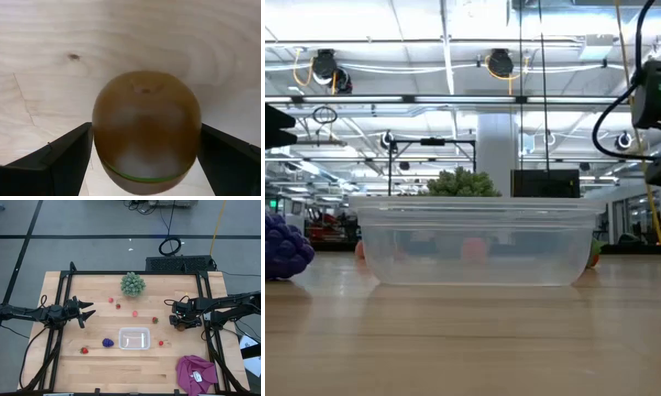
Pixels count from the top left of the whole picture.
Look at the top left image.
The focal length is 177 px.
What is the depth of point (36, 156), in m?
0.06
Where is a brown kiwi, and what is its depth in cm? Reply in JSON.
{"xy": [146, 133], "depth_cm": 7.6}
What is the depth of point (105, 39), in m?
0.09
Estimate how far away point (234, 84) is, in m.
0.09
